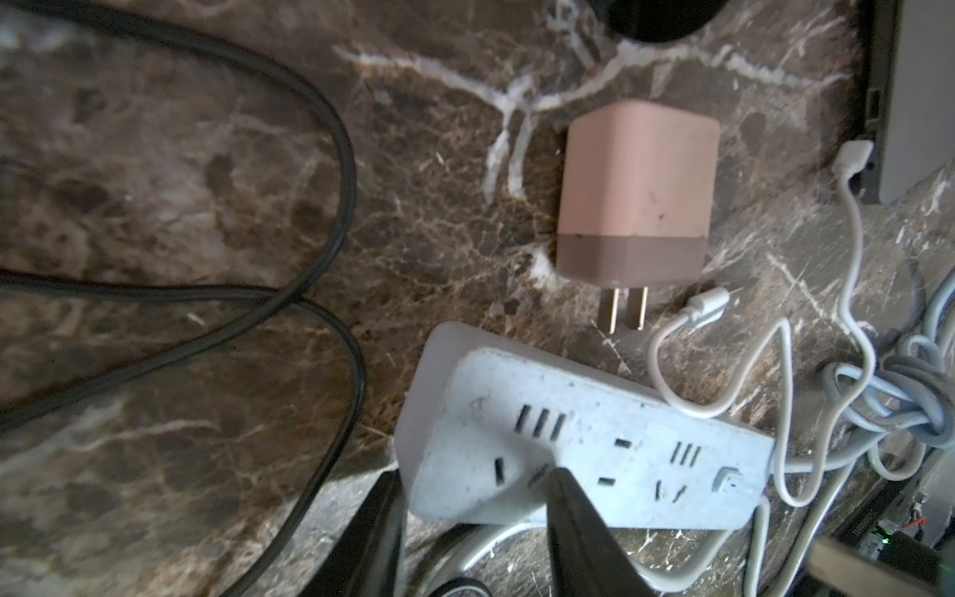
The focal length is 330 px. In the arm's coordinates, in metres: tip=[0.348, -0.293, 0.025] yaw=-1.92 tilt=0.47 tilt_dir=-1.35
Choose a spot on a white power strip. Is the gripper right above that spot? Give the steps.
White power strip: pixel (509, 411)
Spot straight below the gripper: (473, 487)
Error right in the image: about 0.007 m
Error up in the image: about 0.026 m
Image right, in the arm's axes = (cos(yaw), sin(yaw)) = (cos(-1.92), sin(-1.92)) = (-0.342, -0.940)
Image up, in the arm's axes = (-sin(yaw), cos(yaw)) = (0.940, -0.342)
Move = error right * image right + error up * image up = 0.007 * (-0.342, -0.940) + 0.026 * (0.940, -0.342) = (0.022, -0.015) m
New position = tip + move = (0.348, -0.293) + (0.022, -0.015) = (0.370, -0.308) m
Length of the move = sqrt(0.022^2 + (-0.015)^2) = 0.027 m
Lined up (within 0.02 m)? 0.027 >= 0.02, so no
